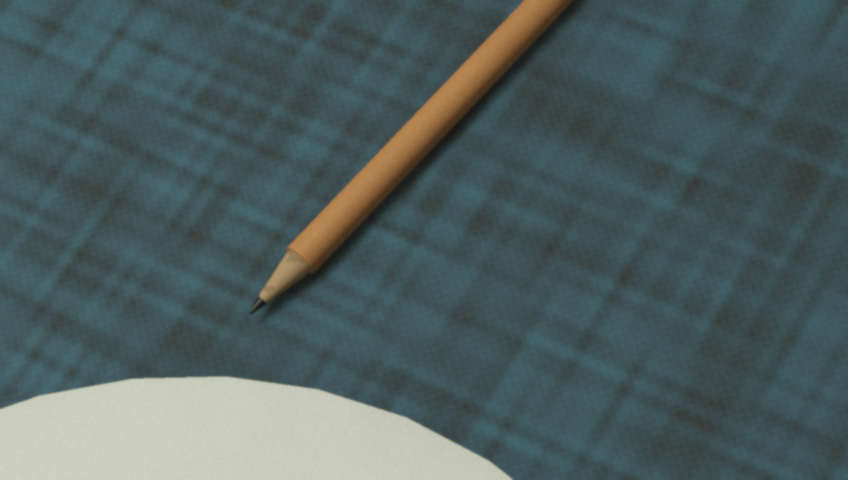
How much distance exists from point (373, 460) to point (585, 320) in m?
0.062

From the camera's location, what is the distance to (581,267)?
633mm

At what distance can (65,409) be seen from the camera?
0.621 metres

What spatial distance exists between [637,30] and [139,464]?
6.39 inches

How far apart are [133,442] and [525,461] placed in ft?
0.290

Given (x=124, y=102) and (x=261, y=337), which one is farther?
(x=124, y=102)

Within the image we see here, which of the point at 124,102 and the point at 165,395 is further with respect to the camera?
the point at 124,102

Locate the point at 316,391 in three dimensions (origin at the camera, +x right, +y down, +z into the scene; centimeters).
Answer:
(-2.4, 3.4, 61.2)

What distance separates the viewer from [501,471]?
23.40 inches

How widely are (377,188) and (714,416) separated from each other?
9.9cm

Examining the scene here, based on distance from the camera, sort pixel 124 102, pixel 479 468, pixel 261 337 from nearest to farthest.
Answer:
pixel 479 468, pixel 261 337, pixel 124 102

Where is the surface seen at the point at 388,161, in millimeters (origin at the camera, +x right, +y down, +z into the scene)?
(-8, -19, 647)

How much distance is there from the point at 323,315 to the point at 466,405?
0.043 m

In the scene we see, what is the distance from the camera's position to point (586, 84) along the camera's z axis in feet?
2.162

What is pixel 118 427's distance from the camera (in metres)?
0.617

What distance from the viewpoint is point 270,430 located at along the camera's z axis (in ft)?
2.002

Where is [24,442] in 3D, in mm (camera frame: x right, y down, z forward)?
(-90, 46, 619)

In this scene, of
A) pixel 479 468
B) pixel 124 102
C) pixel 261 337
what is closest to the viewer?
pixel 479 468

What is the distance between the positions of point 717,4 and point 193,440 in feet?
0.552

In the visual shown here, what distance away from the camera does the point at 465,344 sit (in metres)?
0.628

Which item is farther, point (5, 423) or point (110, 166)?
point (110, 166)

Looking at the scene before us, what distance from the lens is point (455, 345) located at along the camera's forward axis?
2.062 ft

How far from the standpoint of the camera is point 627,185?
64.3 centimetres
